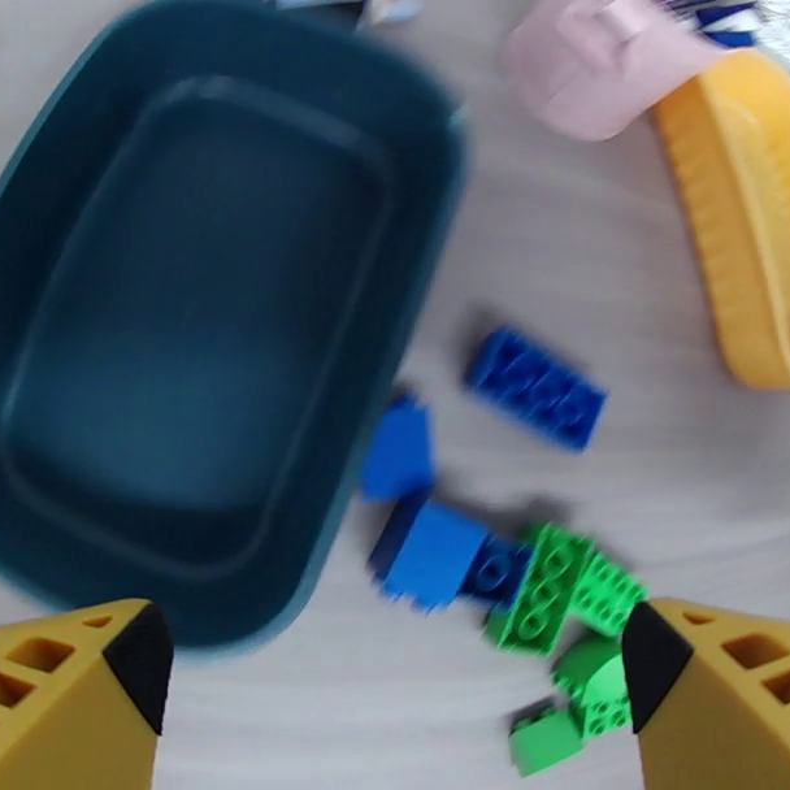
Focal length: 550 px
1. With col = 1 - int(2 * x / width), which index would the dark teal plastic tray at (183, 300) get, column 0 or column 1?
column 1
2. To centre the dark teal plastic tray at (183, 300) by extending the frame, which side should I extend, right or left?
left
